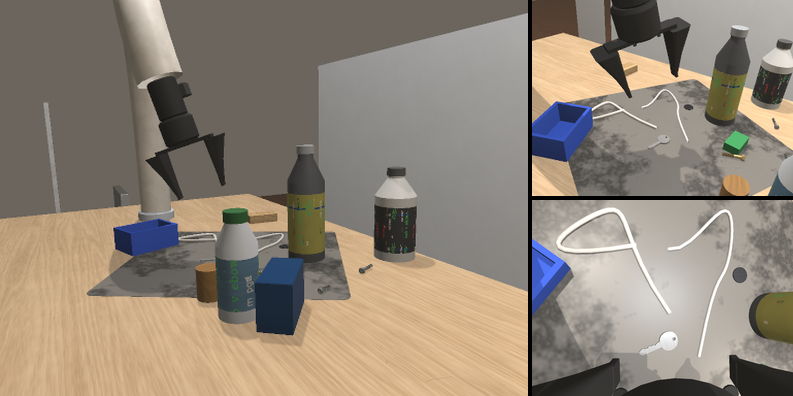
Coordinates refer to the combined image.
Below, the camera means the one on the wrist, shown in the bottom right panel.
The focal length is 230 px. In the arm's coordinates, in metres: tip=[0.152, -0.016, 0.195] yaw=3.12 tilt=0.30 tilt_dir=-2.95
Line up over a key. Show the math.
Key: pixel (662, 343)
Where the gripper would land: (644, 341)
Gap right in the image ~ 0.021 m
Gap up in the image ~ -0.004 m
Image right, in the arm's axes = (cos(yaw), sin(yaw)) = (cos(3.12), sin(3.12)) = (-1.000, 0.022)
Image up, in the arm's axes = (-sin(yaw), cos(yaw)) = (-0.022, -1.000)
Move = gap right * image right + gap up * image up = 0.021 * (-1.000, 0.022) + (-0.004) * (-0.022, -1.000) = (-0.021, 0.004) m
New position = tip + move = (0.152, -0.016) + (-0.021, 0.004) = (0.131, -0.012) m
Length of the move = sqrt((-0.021)**2 + 0.004**2) = 0.021 m
Lined up before the move (within 0.02 m)? 0.021 >= 0.02, so no
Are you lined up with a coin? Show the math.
Coin: pixel (739, 274)
Where the gripper would land: (644, 341)
Gap right in the image ~ 0.131 m
Gap up in the image ~ 0.079 m
Image right, in the arm's axes = (cos(yaw), sin(yaw)) = (cos(3.12), sin(3.12)) = (-1.000, 0.022)
Image up, in the arm's axes = (-sin(yaw), cos(yaw)) = (-0.022, -1.000)
Move = gap right * image right + gap up * image up = 0.131 * (-1.000, 0.022) + 0.079 * (-0.022, -1.000) = (-0.133, -0.076) m
New position = tip + move = (0.152, -0.016) + (-0.133, -0.076) = (0.019, -0.092) m
Length of the move = sqrt((-0.133)**2 + (-0.076)**2) = 0.153 m
Lined up (within 0.02 m)? 0.153 >= 0.02, so no
